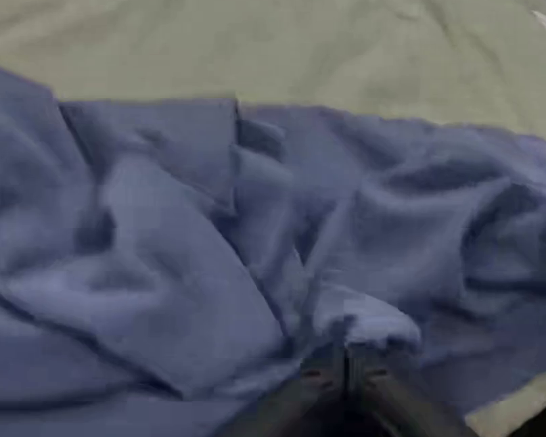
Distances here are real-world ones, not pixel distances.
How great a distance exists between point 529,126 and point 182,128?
0.317m

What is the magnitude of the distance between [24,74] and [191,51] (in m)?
0.092

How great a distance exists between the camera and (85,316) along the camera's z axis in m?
0.110

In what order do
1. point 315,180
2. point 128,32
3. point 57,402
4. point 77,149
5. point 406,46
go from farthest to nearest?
point 406,46, point 128,32, point 315,180, point 77,149, point 57,402

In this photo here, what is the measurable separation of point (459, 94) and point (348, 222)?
0.664 feet

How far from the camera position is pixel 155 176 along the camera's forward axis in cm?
13.7

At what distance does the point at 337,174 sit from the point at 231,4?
0.157 meters

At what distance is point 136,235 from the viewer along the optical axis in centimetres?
12.5

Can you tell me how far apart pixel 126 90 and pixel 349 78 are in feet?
0.454

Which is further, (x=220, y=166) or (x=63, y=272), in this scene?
(x=220, y=166)

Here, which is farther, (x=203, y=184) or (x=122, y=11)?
(x=122, y=11)

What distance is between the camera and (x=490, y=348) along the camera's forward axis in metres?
0.143

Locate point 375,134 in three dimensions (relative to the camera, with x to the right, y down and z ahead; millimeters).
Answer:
(49, -41, 180)

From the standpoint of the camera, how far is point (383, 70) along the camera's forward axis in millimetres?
255

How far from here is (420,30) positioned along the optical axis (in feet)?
1.029

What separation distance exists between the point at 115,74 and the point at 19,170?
79mm

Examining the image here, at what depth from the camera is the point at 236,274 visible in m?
0.130

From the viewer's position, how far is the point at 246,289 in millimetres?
129

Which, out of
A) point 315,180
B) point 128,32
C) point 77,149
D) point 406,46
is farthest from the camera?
point 406,46

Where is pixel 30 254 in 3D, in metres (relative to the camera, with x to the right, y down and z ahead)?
(-0.083, 0.013, 0.117)

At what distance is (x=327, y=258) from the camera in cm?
14.2

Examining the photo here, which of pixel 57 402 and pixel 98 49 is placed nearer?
pixel 57 402

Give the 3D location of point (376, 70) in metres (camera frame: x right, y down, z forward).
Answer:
(0.071, -0.104, 0.250)
